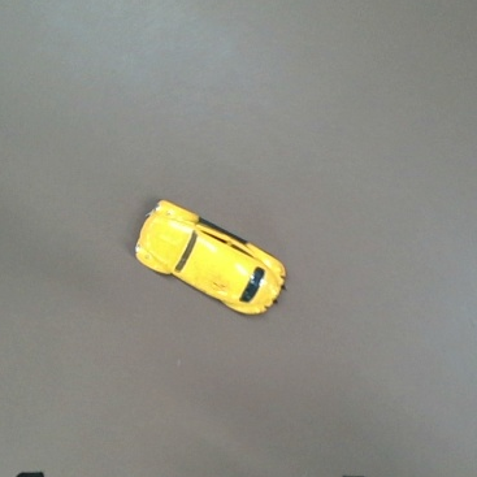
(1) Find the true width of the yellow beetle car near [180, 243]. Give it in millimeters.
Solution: About 44 mm.
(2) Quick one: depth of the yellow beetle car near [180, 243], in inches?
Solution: About 13 in from the camera.
